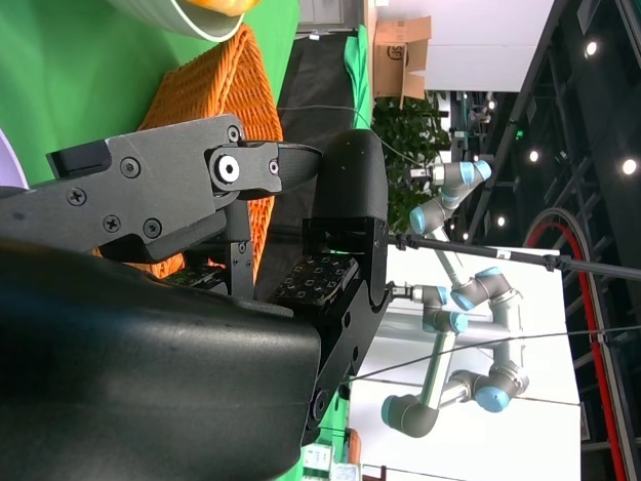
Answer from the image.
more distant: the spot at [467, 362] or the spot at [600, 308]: The spot at [600, 308].
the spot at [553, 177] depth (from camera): 556 centimeters.
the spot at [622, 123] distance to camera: 379 centimeters.
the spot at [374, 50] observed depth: 231 centimeters.
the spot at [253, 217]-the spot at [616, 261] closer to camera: The spot at [253, 217].
